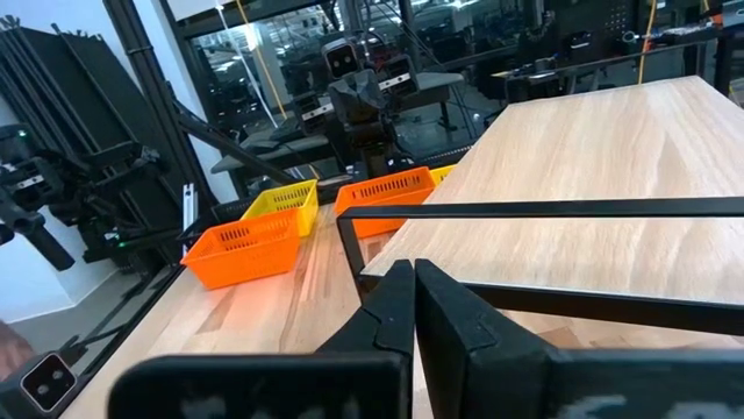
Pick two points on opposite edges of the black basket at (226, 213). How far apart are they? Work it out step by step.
True size: about 17.5 cm
Edges: (176, 241), (252, 198)
Apparent size = sqrt((252 - 176)^2 + (241 - 198)^2) = 87 px
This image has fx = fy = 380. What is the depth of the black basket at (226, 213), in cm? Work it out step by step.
Depth = focal length * true size / apparent size = 380 * 17.5 / 87 = 76.4 cm
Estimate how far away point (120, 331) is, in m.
0.499
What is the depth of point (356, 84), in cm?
54.8
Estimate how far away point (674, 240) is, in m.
0.152
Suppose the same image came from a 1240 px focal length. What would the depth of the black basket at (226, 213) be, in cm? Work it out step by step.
Depth = focal length * true size / apparent size = 1240 * 17.5 / 87 = 249.4 cm
